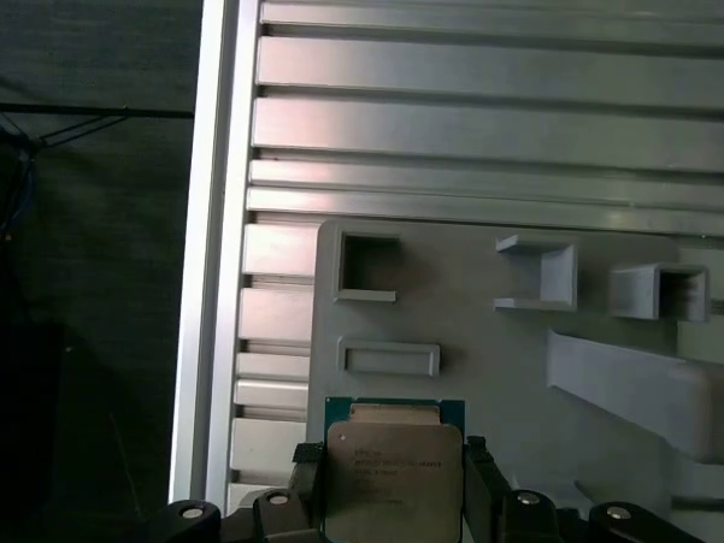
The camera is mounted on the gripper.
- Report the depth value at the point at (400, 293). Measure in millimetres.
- 286 mm
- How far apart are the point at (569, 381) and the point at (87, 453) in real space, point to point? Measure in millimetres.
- 1221 mm
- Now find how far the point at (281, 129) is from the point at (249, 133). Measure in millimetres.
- 20 mm
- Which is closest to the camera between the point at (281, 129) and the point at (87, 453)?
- The point at (281, 129)
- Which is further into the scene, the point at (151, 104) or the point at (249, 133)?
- The point at (151, 104)
